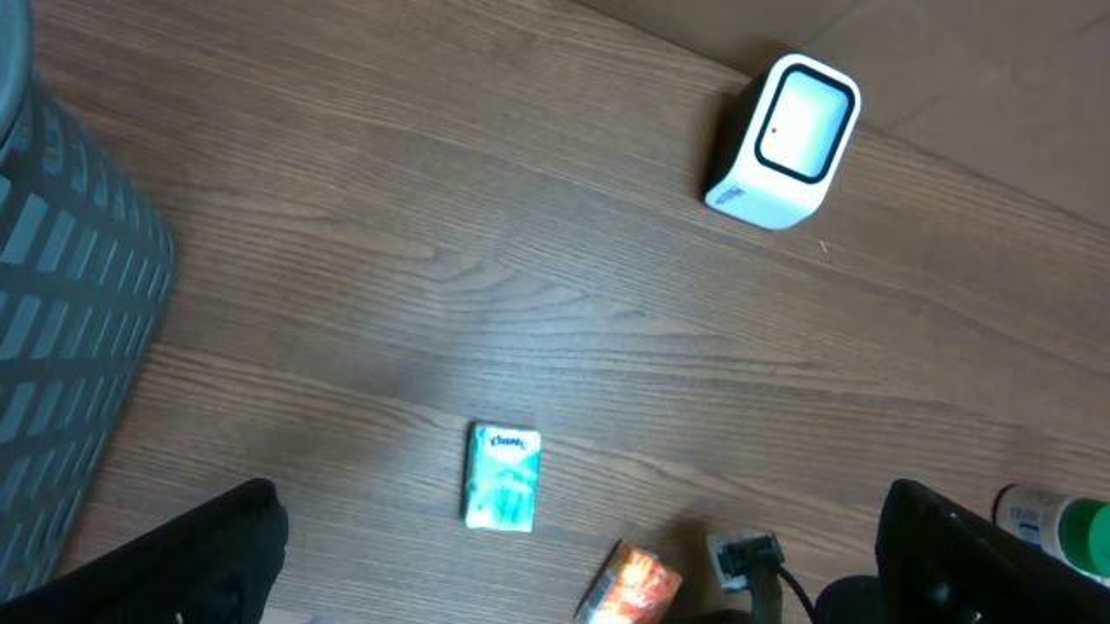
Input: What's the length of the vector from the teal packet near (503,468) to the grey ribbed bin near (87,243)? No need to be exact.
Output: ~11 inches.
Input: How wide is the teal packet near (503,468), for grasping purposes? No need to be exact.
Output: ~2 inches.
Input: Which is farther out, the teal packet near (503,468) or the grey ribbed bin near (87,243)?
Output: The teal packet.
